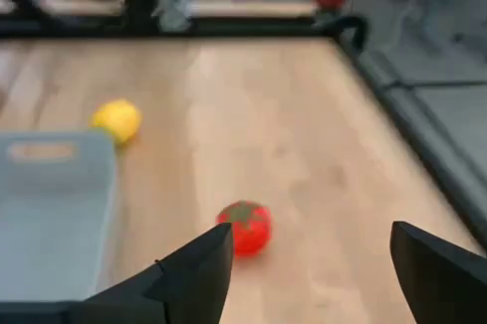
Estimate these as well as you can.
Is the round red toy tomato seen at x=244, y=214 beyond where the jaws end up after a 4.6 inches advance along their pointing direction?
Yes.
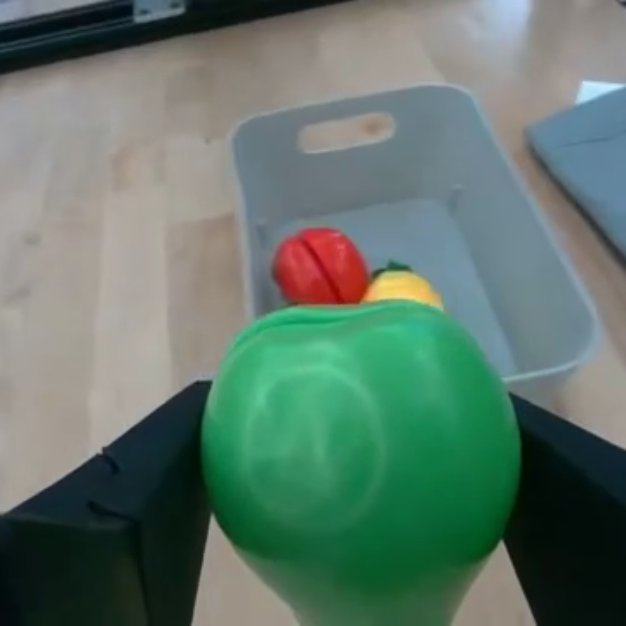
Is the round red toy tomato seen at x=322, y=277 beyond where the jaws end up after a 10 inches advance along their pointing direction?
No.
